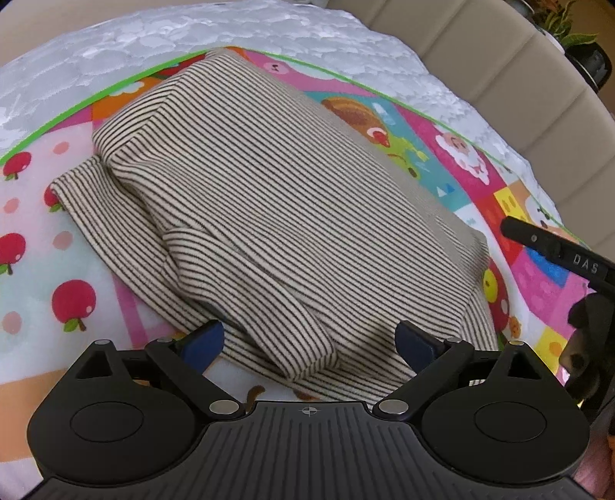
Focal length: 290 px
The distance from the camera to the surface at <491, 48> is 47.0 cm.
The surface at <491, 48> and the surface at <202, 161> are 76.0 cm apart.
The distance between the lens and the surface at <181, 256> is 13.6 cm.
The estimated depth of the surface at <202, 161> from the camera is 15.7 cm.
